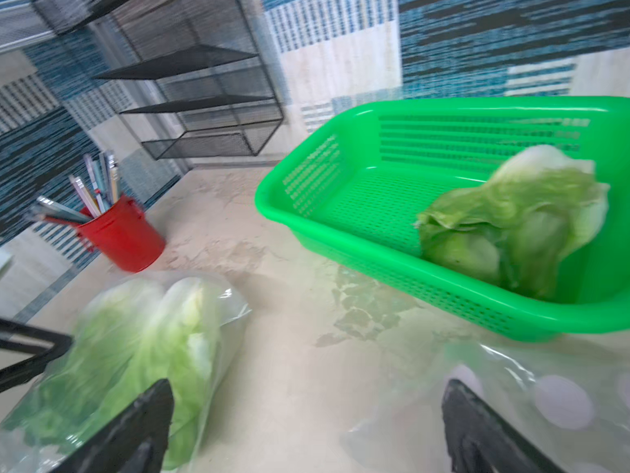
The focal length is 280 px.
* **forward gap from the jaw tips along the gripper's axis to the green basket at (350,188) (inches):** 15.9
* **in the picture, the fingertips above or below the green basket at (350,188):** below
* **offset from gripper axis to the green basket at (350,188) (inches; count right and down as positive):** [+2.7, +1.8]
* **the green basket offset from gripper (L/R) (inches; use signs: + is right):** +2.7
